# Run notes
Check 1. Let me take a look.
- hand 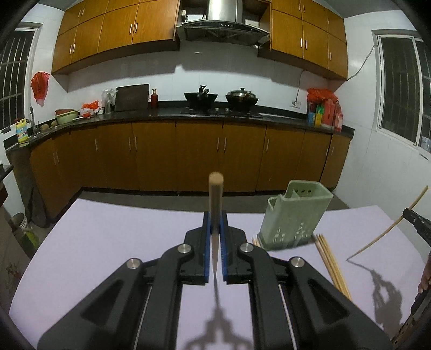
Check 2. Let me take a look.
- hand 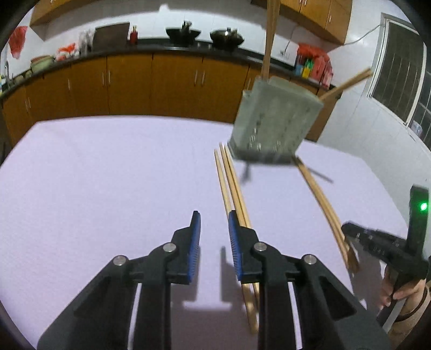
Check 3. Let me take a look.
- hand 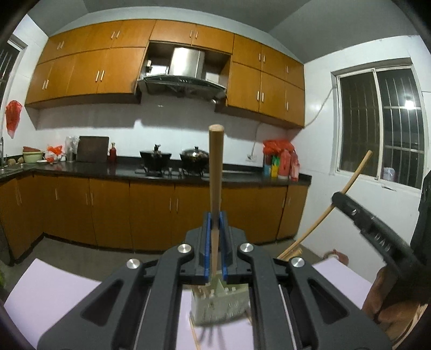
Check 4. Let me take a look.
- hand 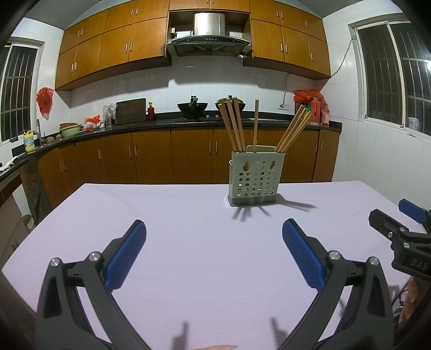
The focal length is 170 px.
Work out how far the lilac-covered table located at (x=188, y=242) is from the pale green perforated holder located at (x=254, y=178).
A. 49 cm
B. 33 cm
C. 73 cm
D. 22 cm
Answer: D.
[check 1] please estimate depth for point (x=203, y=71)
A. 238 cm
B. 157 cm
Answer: B.
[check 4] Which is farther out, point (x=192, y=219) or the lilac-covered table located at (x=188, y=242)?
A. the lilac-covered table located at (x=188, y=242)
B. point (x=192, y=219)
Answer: B.
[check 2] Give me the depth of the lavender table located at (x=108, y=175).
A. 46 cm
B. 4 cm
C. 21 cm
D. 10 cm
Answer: C.
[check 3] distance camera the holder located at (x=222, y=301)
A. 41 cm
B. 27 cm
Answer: B.
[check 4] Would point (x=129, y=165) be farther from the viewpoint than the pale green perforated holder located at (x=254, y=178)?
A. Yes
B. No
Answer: A.
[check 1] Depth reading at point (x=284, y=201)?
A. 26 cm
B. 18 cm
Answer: A.
